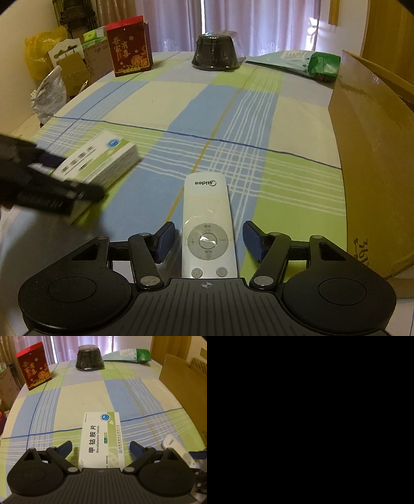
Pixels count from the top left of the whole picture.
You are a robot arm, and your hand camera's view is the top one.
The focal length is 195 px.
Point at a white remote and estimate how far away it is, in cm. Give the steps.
Position in the image: (207, 221)
Edge pixels: (182, 225), (232, 225)
Apparent size = 232 − 182 = 50 px
Real size ≈ 3.7 cm
Depth = focal length × real size / apparent size = 195 × 3.7 / 50 = 14.4 cm
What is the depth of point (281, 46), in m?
1.04
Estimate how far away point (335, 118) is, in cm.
25.4
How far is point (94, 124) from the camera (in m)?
0.30
